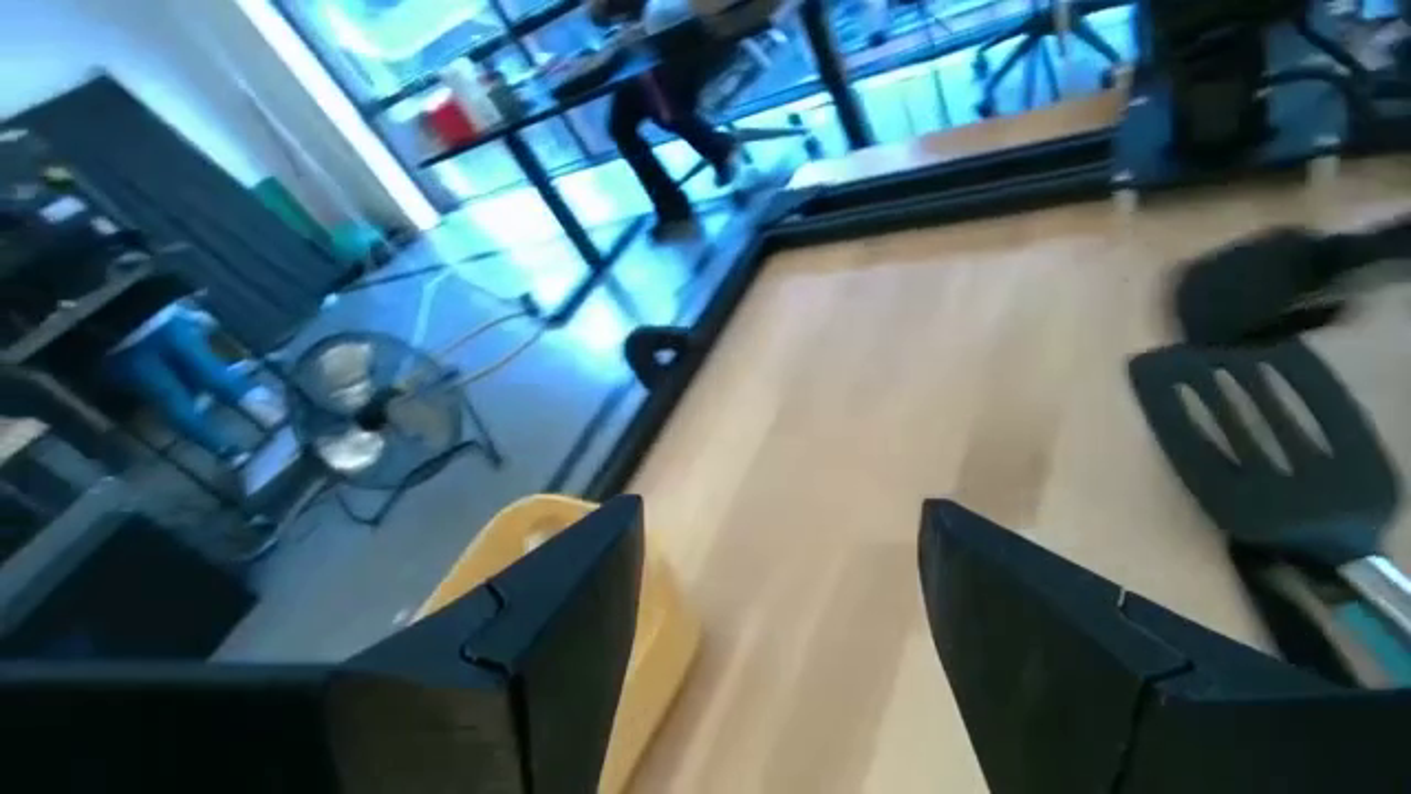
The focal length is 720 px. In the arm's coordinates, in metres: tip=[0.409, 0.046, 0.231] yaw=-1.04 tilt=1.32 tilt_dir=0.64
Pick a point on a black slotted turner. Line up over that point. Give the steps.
Black slotted turner: pixel (1268, 444)
Going straight down, the gripper lands: below the picture
Error right in the picture: about 0.168 m
Error up in the picture: about 0.166 m
Picture right, in the arm's axes = (cos(yaw), sin(yaw)) = (cos(-1.04), sin(-1.04)) = (0.506, -0.862)
Picture up, in the arm's axes = (-sin(yaw), cos(yaw)) = (0.862, 0.506)
Move = error right * picture right + error up * picture up = 0.168 * (0.506, -0.862) + 0.166 * (0.862, 0.506) = (0.228, -0.061) m
New position = tip + move = (0.409, 0.046) + (0.228, -0.061) = (0.637, -0.015) m
Distance to move = sqrt(0.228^2 + (-0.061)^2) = 0.236 m
Lined up already (within 0.02 m)? 0.236 >= 0.02, so no
